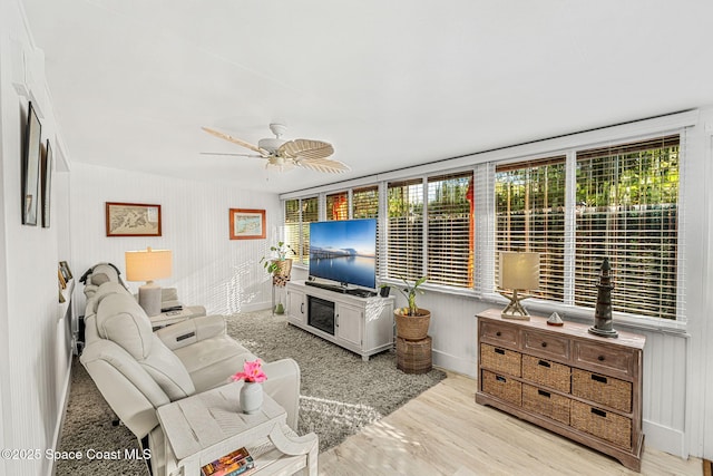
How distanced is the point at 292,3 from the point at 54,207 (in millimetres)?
2484

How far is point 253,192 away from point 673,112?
18.3 ft

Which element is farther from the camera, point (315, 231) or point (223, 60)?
point (315, 231)

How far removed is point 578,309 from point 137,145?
14.0 feet

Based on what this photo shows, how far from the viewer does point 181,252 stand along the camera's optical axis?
16.7ft

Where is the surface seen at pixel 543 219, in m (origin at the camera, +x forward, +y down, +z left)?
(2.85, -0.17, -1.66)

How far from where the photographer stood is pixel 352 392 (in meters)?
2.92

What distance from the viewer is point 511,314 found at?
2.73 m

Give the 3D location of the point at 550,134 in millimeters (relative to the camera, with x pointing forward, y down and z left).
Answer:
(2627, -847, -1589)

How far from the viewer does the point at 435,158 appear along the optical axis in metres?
3.50

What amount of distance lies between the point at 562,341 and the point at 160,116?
3.35m

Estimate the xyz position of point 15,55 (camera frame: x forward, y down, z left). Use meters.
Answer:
(1.10, -0.63, 1.17)

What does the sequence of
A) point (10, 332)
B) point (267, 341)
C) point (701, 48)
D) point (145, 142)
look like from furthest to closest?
point (267, 341)
point (145, 142)
point (701, 48)
point (10, 332)

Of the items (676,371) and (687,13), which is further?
(676,371)

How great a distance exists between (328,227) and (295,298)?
119cm

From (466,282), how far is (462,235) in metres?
0.50

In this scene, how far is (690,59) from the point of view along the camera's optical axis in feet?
4.91

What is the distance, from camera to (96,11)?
1231mm

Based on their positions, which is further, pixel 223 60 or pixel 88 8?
pixel 223 60

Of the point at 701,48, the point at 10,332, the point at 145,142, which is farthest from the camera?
the point at 145,142

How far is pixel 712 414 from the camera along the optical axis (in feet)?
6.89

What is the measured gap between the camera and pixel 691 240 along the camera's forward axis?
213 cm

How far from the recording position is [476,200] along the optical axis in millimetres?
3287
